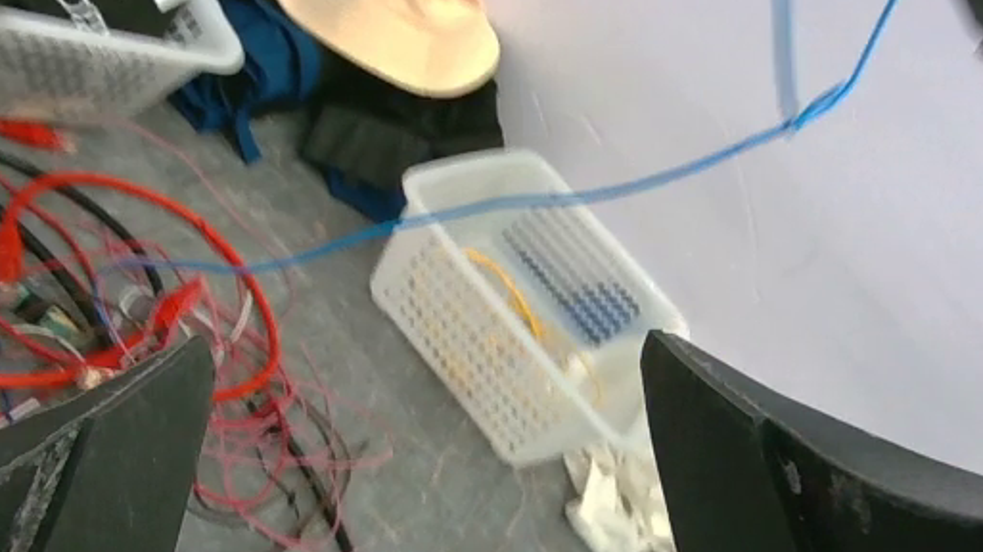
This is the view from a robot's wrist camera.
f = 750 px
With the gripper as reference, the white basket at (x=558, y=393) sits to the right.
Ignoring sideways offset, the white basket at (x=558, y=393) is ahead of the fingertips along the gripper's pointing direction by 0.18 metres.
